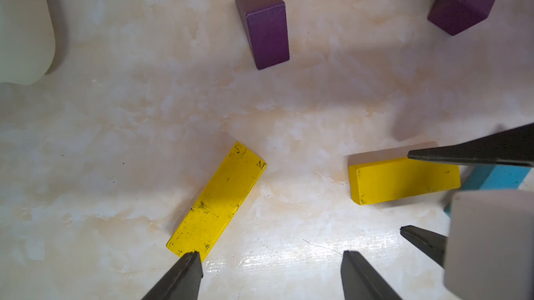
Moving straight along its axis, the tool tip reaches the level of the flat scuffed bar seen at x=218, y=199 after 0.06 m.
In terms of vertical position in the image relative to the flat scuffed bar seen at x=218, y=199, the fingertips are further down.
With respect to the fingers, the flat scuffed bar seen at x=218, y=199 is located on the left.
